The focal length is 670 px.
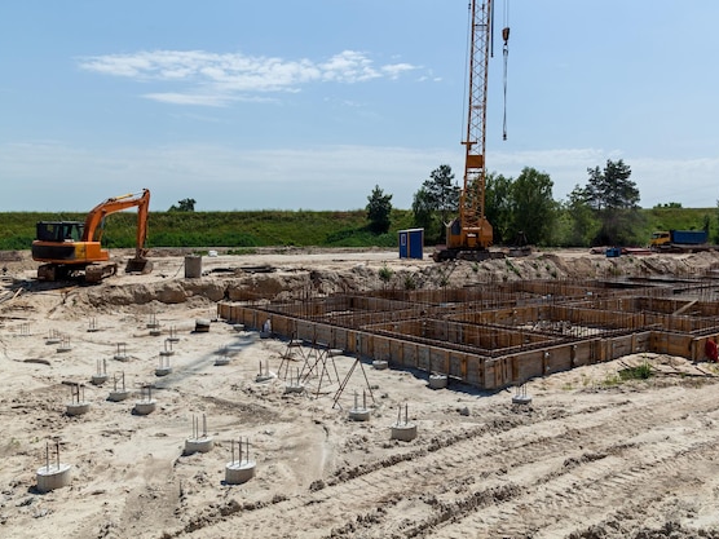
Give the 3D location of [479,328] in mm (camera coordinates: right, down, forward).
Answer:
(2583, 1285, 14397)

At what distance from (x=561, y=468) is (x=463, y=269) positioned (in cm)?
2081

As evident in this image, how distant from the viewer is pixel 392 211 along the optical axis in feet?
206

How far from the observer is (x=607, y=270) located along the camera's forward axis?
32.3 meters

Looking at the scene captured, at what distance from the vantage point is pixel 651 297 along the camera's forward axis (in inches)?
762

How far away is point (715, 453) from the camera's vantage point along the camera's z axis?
309 inches

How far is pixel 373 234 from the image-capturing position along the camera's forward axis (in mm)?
55176

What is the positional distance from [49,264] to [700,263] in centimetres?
3247

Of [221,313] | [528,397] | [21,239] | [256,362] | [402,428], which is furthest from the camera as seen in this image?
[21,239]

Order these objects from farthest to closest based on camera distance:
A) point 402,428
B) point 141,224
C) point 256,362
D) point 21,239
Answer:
point 21,239 > point 141,224 > point 256,362 > point 402,428

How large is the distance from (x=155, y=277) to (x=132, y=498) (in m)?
17.5

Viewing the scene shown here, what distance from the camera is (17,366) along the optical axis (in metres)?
13.2

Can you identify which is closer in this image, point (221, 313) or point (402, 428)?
point (402, 428)

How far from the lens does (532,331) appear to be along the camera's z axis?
13609mm

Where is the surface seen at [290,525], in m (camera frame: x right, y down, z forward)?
(-0.63, 2.33, 6.11)

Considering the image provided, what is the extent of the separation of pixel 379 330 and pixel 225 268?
512 inches

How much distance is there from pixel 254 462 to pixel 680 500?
447 cm

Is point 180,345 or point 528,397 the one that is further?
point 180,345

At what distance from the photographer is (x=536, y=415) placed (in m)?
9.38

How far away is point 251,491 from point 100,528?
1454mm

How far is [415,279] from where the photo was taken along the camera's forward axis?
26.2 metres

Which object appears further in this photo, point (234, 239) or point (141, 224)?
point (234, 239)

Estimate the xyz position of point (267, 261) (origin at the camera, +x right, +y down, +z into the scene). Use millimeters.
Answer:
(-4129, -346, 30026)
